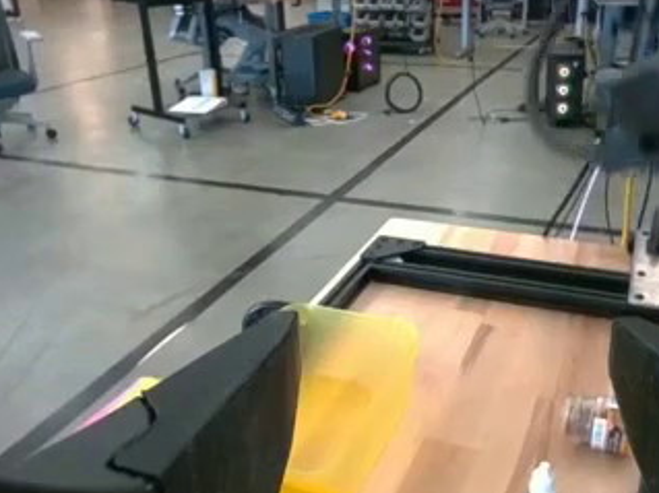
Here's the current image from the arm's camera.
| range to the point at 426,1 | 5.448 metres |
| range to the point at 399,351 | 0.564 metres |
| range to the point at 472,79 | 5.270 metres |
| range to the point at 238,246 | 2.856 metres |
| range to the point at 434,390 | 0.576 metres |
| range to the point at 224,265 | 2.728 metres |
